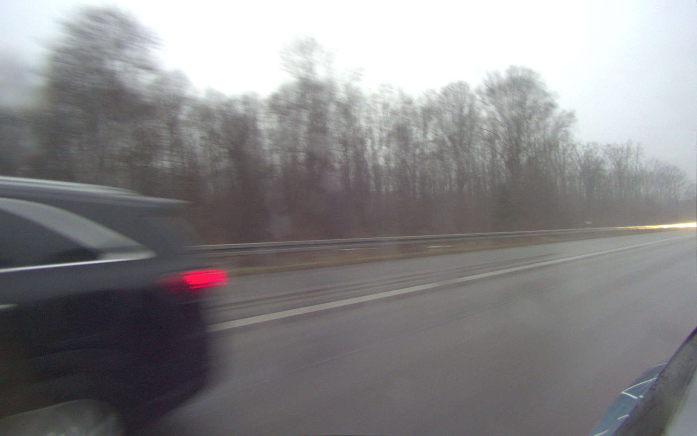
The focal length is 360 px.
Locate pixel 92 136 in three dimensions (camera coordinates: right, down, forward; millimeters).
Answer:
(-24493, -7266, 35139)

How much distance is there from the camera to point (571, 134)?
48448 mm

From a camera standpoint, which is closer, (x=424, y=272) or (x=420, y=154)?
(x=424, y=272)

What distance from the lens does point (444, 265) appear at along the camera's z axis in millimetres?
11179

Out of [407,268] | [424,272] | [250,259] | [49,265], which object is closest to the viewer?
[49,265]

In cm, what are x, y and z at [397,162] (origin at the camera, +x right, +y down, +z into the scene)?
(279, -257, 1876)

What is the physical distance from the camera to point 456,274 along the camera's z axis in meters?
9.41

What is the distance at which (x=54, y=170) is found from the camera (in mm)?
2200

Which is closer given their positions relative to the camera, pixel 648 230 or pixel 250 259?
pixel 250 259

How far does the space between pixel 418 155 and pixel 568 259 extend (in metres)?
45.0

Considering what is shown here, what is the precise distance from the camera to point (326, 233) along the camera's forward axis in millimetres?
28603

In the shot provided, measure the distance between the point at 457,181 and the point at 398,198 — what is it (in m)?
40.6

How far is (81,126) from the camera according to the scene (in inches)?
1415

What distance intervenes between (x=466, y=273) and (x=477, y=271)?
71 cm

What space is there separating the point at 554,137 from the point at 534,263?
50.7 meters

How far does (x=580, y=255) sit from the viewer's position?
47.1 ft

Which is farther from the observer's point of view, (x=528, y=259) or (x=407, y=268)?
(x=528, y=259)

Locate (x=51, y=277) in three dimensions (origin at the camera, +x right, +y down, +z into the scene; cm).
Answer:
(-153, 32, 189)

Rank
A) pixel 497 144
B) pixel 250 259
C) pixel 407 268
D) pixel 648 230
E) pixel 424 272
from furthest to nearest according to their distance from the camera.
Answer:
pixel 497 144 → pixel 648 230 → pixel 250 259 → pixel 407 268 → pixel 424 272

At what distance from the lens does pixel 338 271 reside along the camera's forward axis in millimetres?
9816

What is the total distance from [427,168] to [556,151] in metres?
18.8

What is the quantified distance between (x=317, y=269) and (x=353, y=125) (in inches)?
315

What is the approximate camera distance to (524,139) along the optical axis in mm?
52639
